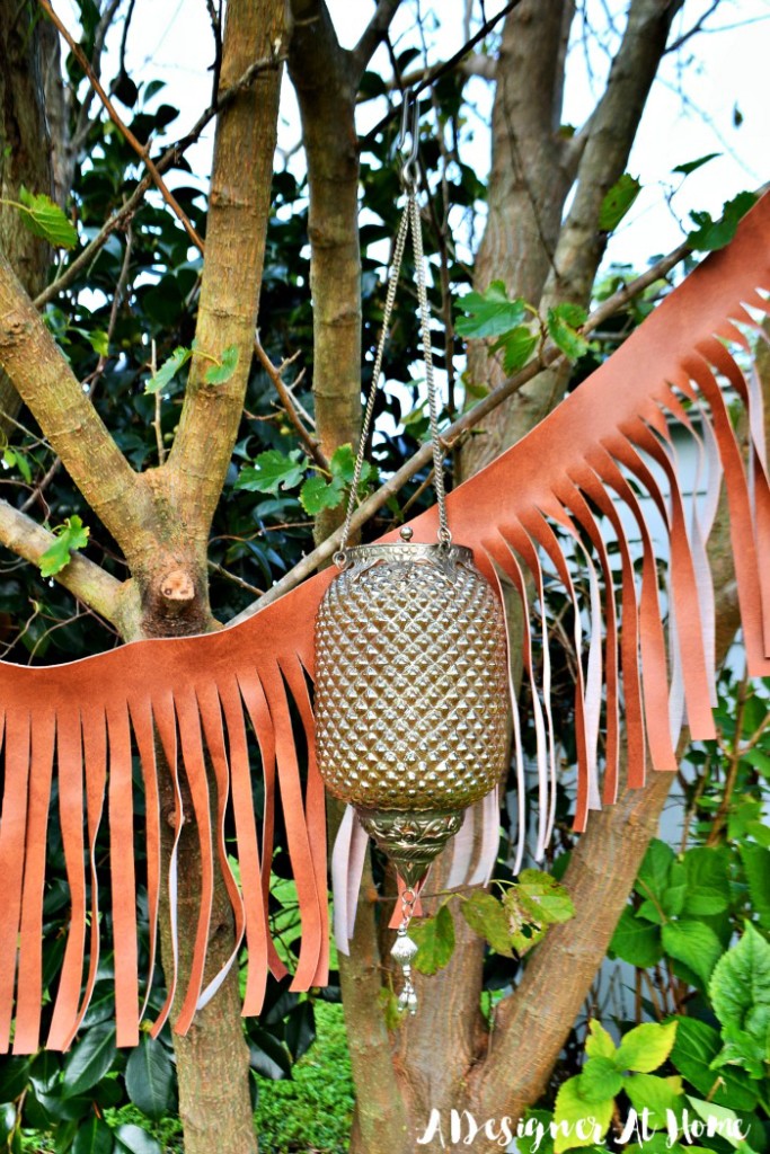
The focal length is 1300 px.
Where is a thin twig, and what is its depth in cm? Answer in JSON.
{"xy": [458, 428], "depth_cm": 113.7}
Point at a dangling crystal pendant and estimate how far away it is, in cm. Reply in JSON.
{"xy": [405, 953], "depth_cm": 90.5}
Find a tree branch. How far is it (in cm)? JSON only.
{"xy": [593, 906], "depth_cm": 143.0}
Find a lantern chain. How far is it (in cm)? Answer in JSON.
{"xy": [427, 352], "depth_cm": 92.7}
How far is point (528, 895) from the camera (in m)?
1.233
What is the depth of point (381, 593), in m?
0.894
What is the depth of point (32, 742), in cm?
100.9
